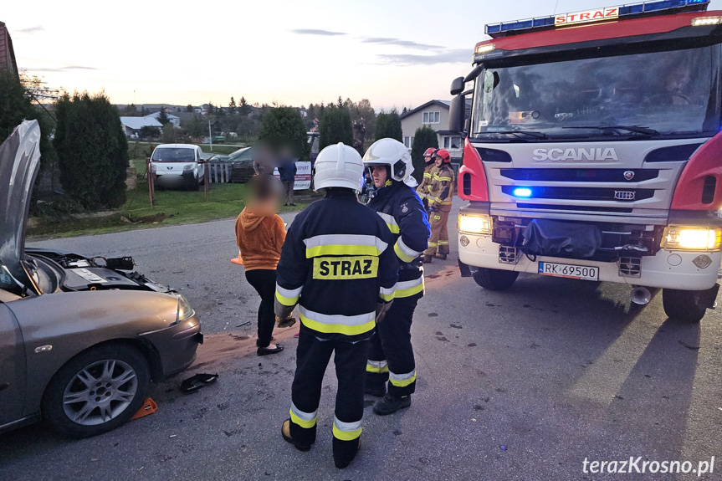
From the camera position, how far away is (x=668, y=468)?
9.55ft

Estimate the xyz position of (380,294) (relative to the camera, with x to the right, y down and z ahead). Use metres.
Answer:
(0.12, 0.35, 3.06)

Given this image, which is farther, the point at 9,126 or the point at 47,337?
the point at 9,126

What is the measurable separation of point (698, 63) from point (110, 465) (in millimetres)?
5767

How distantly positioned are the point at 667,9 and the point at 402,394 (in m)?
4.44

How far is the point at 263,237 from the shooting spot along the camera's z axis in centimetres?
400

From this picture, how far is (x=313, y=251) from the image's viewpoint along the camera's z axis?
8.75ft

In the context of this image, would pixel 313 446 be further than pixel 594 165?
No

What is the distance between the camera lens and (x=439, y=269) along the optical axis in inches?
306

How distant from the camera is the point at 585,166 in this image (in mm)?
4598

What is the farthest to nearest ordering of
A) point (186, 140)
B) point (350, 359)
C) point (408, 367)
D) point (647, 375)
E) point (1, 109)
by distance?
point (186, 140), point (1, 109), point (647, 375), point (408, 367), point (350, 359)

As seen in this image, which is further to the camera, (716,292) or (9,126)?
(9,126)

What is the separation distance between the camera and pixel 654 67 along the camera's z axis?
4590mm

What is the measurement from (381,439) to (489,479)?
29.1 inches

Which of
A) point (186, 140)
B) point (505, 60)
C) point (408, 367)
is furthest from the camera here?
point (186, 140)

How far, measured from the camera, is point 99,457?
2.90 m

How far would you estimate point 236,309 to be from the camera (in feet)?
18.5

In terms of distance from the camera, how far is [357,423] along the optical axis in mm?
2820

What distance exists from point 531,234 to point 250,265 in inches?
112

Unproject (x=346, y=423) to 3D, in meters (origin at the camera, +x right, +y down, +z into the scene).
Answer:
(-0.08, 1.09, 2.80)

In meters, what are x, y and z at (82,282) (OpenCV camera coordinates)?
(-2.04, 0.31, 3.45)

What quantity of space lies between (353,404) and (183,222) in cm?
941

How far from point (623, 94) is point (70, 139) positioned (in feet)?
40.2
